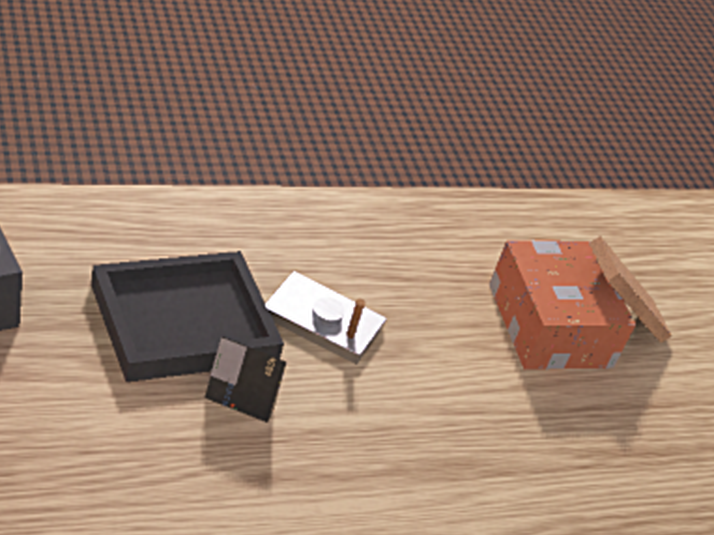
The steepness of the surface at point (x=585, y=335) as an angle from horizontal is 89°.
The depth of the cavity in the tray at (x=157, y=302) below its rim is 1.2 cm.
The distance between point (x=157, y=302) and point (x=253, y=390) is 11.3 cm.
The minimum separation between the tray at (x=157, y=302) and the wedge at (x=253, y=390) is 1.3 cm.
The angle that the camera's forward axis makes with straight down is 50°.
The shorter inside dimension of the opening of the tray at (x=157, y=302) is 8.3 cm.
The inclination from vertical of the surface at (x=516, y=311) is 0°.
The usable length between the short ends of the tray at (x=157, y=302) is 9.9 cm.
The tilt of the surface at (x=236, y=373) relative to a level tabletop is 75°.
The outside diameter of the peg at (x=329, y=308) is 2.4 cm.
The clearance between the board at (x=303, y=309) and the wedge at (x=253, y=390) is 7.8 cm.
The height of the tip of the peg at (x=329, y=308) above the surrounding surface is 0.8 cm.
